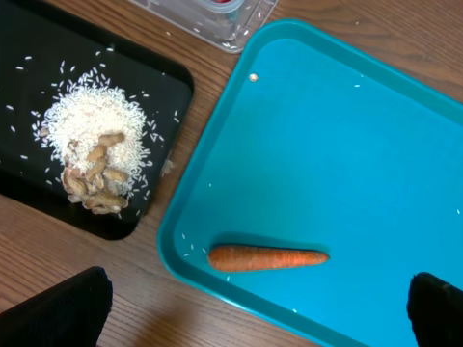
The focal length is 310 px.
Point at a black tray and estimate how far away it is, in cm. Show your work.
Position in the image: (15, 29)
Edges: (16, 200), (92, 24)
Apparent span = sqrt((92 - 16)^2 + (200 - 24)^2) = 192 px
Actual span ≈ 20.2 cm
Depth = focal length * actual span / apparent span = 310 * 20.2 / 192 = 32.6 cm
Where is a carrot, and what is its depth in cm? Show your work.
Position in the image: (232, 258)
Edges: (208, 258), (327, 258)
Apparent span = 327 - 208 = 119 px
Actual span ≈ 12.7 cm
Depth = focal length * actual span / apparent span = 310 * 12.7 / 119 = 33.1 cm
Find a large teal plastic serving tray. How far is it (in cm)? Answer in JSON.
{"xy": [348, 167], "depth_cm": 34.7}
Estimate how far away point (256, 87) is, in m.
0.339
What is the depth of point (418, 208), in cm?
35.2
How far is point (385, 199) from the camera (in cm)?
35.0
